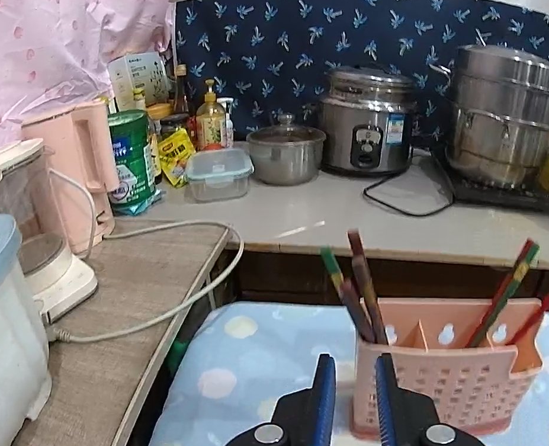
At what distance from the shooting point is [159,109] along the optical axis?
3.193 ft

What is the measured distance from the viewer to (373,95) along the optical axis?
783 millimetres

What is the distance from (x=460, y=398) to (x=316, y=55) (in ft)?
3.290

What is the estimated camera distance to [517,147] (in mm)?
651

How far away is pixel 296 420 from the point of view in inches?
3.19

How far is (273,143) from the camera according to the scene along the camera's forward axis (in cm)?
79.1

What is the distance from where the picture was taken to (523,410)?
1.010 feet

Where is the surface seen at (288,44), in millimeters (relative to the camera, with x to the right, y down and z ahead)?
(18, -545, 1019)

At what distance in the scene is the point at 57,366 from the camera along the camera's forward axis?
0.357 meters

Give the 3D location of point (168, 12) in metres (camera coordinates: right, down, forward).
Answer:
(-0.376, -0.678, 1.009)

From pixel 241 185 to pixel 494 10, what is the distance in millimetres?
893

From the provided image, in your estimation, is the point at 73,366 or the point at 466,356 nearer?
the point at 466,356

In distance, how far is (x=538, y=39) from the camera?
805 millimetres

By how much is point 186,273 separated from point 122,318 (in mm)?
117

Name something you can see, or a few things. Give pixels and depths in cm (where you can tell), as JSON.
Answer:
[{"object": "counter", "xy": [295, 217], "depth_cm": 71.0}, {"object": "blender", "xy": [40, 234]}, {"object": "rice cooker", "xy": [366, 122], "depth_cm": 80.0}, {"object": "pink perforated utensil holder", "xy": [437, 388]}, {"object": "steel steamer", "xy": [502, 122], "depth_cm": 63.4}]

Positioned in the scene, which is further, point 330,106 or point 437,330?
point 330,106

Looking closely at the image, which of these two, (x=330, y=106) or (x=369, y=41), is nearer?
(x=330, y=106)

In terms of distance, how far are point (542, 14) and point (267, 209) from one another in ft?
3.349
